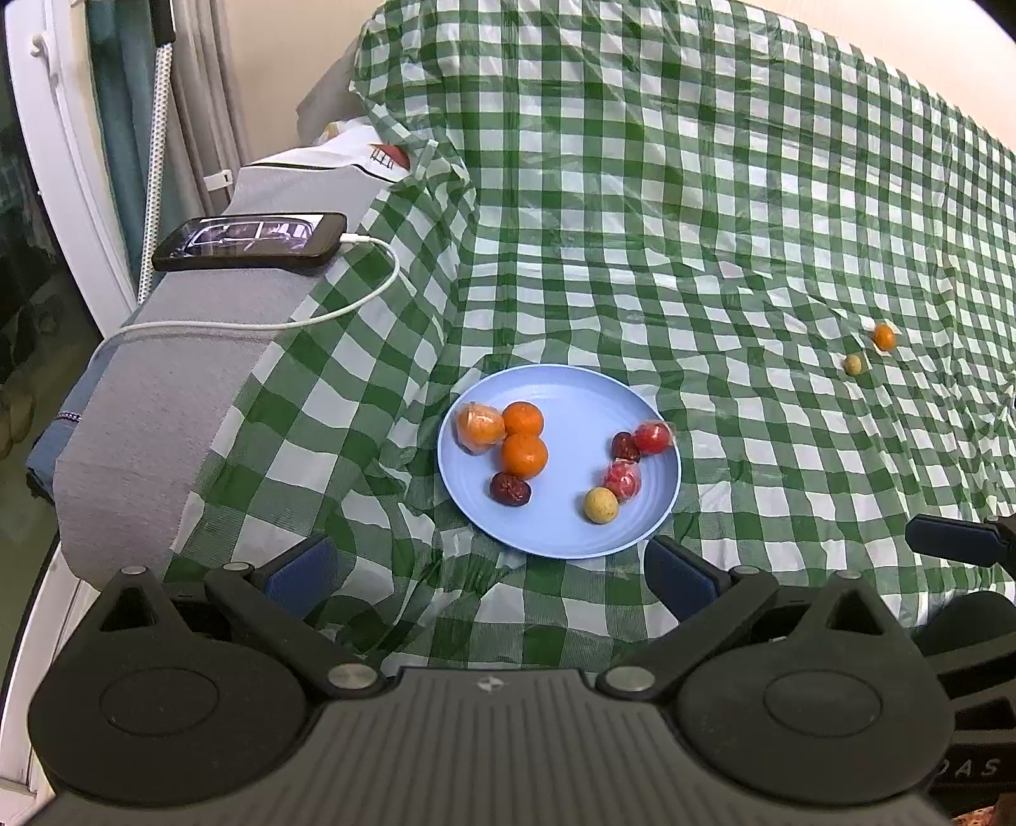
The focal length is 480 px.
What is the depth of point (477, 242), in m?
0.636
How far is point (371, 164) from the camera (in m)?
0.467
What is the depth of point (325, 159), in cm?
44.3
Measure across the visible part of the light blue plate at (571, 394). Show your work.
True span ≈ 20.0 cm
Edges: (436, 449), (680, 474)
Span in pixels = √((680 − 436)² + (474 − 449)²) = 245 px
